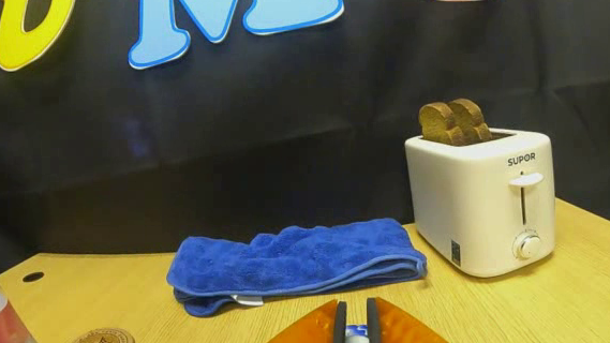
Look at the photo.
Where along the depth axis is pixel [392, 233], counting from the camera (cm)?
Somewhere near 46.1 centimeters.

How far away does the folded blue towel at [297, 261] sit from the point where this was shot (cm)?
41.9 centimeters from the camera.

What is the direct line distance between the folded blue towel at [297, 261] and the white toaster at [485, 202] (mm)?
Looks like 234 millimeters.

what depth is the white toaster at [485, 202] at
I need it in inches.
11.7 inches, roughly.

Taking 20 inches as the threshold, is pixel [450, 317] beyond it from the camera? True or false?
false

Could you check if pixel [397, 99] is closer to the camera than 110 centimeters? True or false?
true

